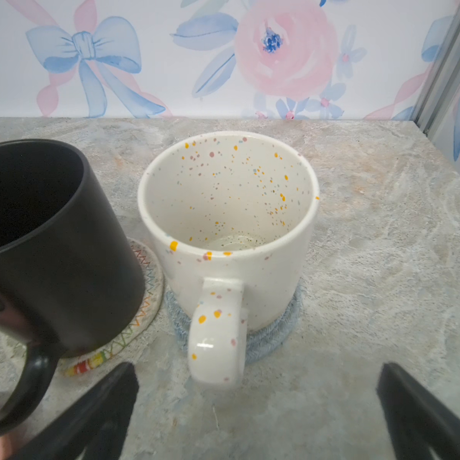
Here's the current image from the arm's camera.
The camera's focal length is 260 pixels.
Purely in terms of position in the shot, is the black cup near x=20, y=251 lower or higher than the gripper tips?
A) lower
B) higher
B

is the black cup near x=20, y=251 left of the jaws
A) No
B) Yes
B

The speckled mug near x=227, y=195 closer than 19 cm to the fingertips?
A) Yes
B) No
A

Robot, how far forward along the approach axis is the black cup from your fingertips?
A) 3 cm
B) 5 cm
A

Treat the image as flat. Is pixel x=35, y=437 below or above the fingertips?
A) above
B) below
B

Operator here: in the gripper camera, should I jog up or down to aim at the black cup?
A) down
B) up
B

